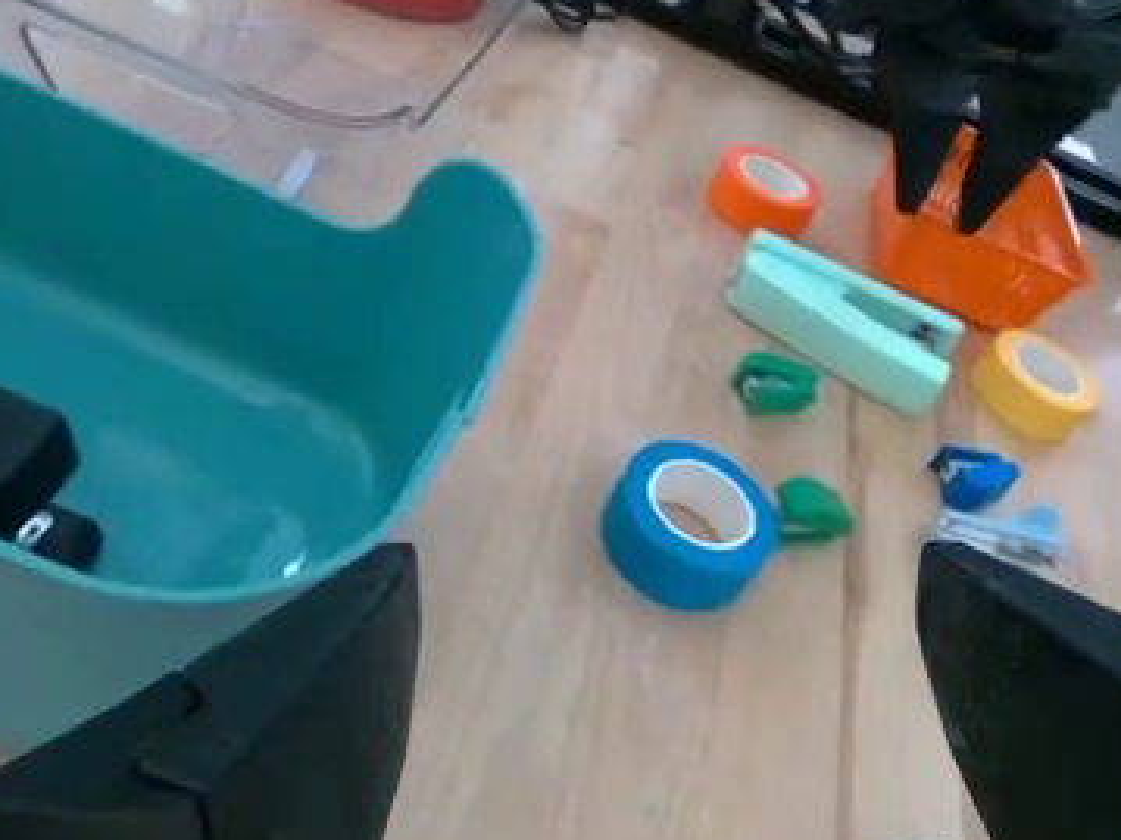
[request] Please provide the camera-relative position of the orange tape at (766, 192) as an (x, y, z) triple in mm, using the convention x right, y down, z forward.
[reply] [109, -116, 563]
[request] Determine the vector, in mm, from the camera's origin to the stapler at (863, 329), with components along x right, y down, z forward.
[reply] [142, -34, 489]
